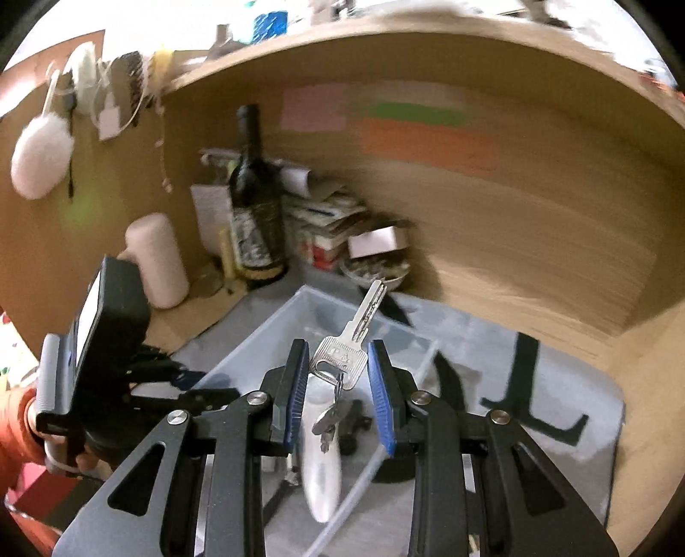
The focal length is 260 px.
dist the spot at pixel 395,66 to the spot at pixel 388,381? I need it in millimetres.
Estimated: 304 millimetres.
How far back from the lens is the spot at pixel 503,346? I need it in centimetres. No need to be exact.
Around 31 centimetres.
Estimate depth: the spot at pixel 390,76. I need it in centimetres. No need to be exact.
Estimated at 28 centimetres.
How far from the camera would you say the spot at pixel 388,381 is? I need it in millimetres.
Around 88 millimetres.
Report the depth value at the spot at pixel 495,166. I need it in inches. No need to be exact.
About 11 inches from the camera.
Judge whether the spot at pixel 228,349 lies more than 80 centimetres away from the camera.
no
